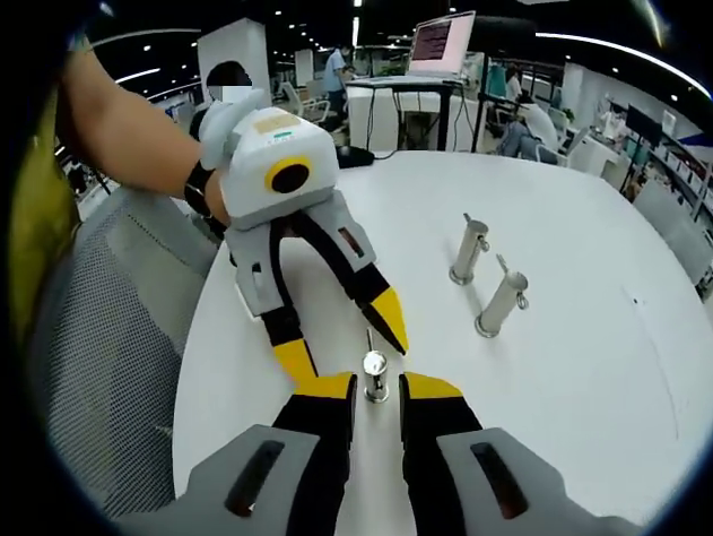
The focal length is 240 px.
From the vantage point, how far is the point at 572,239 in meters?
0.265

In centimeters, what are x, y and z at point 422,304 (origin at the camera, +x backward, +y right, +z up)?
(-21.2, 6.0, -3.4)

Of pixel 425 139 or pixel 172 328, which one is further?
pixel 425 139

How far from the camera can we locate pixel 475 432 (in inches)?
1.99

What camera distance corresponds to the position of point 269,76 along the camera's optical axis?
3.658 metres

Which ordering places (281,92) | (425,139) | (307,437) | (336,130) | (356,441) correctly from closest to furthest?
(307,437), (356,441), (425,139), (336,130), (281,92)

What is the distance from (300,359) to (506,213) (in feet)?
1.144

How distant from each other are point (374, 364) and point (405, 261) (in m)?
0.153

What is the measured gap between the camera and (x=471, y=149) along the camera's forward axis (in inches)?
62.81

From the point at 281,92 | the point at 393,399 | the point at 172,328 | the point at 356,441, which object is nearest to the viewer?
the point at 356,441

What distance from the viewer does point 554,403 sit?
4.87 inches

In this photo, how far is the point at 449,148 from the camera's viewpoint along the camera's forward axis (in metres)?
1.735

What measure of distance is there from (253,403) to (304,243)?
0.187m

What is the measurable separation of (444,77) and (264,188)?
0.656 m

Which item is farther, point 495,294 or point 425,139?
point 425,139

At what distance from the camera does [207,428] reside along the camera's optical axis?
0.134 meters

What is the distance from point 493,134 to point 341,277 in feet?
11.327

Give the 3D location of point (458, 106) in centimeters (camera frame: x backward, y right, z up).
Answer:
(-145.4, 78.2, 128.1)

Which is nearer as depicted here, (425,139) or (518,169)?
(518,169)

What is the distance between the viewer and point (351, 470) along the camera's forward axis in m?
0.118

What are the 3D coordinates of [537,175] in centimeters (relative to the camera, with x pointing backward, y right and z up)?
(-43.1, 43.9, 22.9)

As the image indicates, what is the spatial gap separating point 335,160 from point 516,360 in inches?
8.22

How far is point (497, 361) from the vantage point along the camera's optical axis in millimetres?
163
